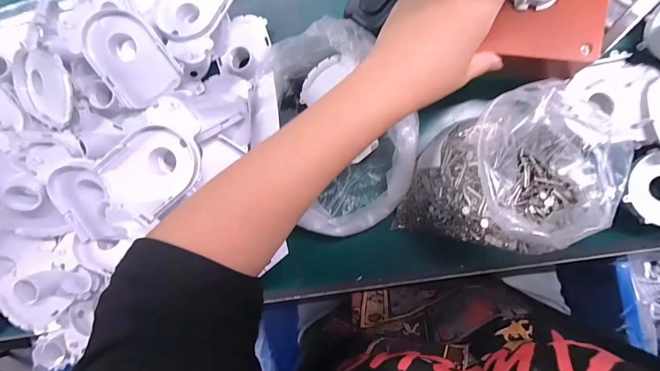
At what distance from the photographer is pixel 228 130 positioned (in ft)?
1.127

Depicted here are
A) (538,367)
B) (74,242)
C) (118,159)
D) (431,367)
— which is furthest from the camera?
(74,242)

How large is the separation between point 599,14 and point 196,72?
364 mm

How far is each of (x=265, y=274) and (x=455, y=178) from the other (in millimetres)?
218

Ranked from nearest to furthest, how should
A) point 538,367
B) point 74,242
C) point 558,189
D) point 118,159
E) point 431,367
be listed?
point 538,367, point 431,367, point 558,189, point 118,159, point 74,242

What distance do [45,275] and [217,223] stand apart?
0.255 meters

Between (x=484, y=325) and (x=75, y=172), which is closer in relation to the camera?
(x=484, y=325)

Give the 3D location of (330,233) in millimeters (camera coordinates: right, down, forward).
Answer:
(0, 47, 320)

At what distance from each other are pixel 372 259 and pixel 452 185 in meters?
0.135

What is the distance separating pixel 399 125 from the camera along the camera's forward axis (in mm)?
291

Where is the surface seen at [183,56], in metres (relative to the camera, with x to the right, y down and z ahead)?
(-0.141, -0.124, 0.314)

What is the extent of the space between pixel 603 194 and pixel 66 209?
43.7 centimetres

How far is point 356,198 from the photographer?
0.341 meters

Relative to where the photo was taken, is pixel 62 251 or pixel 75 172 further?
pixel 62 251

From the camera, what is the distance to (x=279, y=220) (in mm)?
222

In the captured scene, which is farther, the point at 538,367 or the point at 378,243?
the point at 378,243

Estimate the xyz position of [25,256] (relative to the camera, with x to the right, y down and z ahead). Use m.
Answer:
(-0.317, 0.074, 0.340)

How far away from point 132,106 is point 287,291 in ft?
0.787

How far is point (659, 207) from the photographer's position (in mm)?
282

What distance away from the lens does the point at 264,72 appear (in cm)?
32.8

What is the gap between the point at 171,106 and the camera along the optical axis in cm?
26.9

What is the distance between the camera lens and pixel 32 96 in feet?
1.076

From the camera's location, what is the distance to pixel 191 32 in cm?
32.4
